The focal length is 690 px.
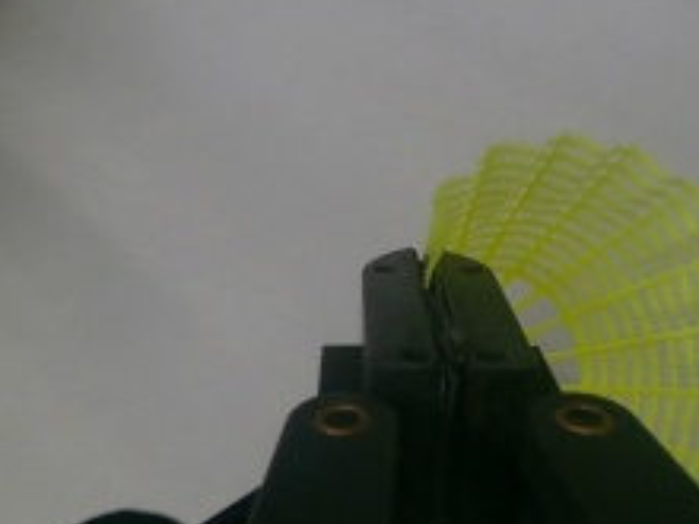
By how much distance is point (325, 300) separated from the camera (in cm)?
19.3

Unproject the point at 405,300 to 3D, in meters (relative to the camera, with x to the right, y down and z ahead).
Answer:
(0.008, 0.005, 0.098)

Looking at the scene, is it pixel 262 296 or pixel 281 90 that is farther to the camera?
pixel 281 90

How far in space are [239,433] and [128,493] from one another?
3.6 cm

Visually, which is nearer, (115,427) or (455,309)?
(455,309)

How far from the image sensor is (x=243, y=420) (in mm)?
188

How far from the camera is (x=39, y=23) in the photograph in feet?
0.888

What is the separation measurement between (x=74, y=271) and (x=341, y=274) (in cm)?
9.0

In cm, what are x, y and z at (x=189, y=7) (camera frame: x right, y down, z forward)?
(-5.8, -9.2, 25.0)

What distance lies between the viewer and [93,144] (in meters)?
0.240

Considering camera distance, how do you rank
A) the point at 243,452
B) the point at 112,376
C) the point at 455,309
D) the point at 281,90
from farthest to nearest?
1. the point at 281,90
2. the point at 112,376
3. the point at 243,452
4. the point at 455,309

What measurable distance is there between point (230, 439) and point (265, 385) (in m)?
0.017

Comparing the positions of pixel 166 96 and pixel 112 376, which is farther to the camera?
pixel 166 96

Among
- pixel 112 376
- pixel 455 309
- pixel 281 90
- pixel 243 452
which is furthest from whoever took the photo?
pixel 281 90

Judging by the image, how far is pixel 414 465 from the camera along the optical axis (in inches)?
3.13

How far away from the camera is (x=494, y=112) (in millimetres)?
199

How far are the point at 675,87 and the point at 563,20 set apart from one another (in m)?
0.039

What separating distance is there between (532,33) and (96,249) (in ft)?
0.496

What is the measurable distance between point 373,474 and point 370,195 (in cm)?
14.3

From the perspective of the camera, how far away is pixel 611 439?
0.068 metres

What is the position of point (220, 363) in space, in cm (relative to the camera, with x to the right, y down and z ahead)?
(-3.6, 2.9, 19.6)

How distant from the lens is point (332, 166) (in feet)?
0.684

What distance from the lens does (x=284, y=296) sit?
0.197 metres
